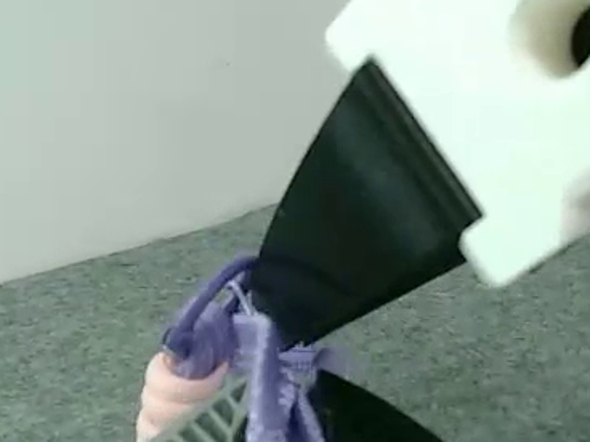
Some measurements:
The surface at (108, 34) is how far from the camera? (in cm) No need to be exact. The camera is 56 cm from the surface at (108, 34).
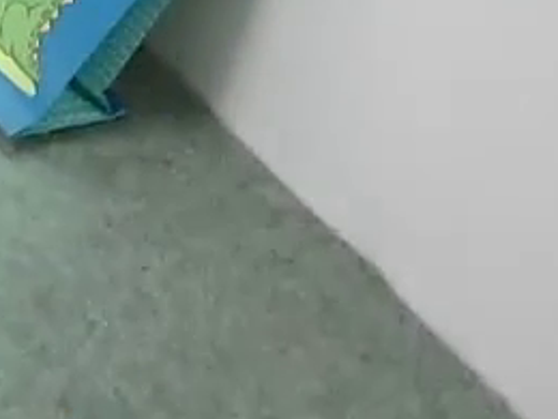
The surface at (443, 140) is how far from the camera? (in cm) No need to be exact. The camera is 52 cm from the surface at (443, 140).
